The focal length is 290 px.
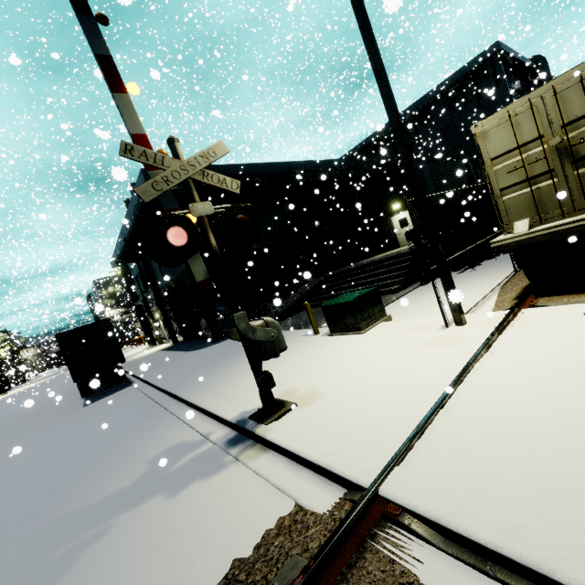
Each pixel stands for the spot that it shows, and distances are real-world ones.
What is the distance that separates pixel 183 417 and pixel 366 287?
34.4 feet

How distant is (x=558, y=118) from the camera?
224 inches

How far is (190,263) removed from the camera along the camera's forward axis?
4.86 metres

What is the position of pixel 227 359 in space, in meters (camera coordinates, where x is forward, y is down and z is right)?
(11.48, 2.64, -2.56)

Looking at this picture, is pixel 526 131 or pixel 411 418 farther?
pixel 526 131

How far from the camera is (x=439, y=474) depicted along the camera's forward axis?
279 centimetres

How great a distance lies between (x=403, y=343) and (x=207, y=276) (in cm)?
443

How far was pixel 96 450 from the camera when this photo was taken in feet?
24.6

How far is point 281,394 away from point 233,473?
1889 millimetres

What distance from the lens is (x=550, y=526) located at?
2020 mm

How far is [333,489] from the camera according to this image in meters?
3.31

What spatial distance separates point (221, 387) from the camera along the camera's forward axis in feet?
26.6

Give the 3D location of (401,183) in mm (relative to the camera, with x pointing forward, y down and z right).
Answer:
(20594, -7690, 7690)

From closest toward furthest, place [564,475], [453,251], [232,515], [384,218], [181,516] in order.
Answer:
[564,475] < [232,515] < [181,516] < [453,251] < [384,218]

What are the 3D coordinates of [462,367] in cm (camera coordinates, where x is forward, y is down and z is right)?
(457, 118, 265)

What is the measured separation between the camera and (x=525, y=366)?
4.02m

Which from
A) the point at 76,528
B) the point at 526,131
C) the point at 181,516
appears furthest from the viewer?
the point at 526,131

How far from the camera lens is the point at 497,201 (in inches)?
269

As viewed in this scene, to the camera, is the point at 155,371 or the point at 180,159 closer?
the point at 180,159

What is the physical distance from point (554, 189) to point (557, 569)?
6878mm

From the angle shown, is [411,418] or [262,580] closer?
[262,580]

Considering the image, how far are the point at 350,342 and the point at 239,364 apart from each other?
407cm

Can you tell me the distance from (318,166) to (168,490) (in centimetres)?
2448
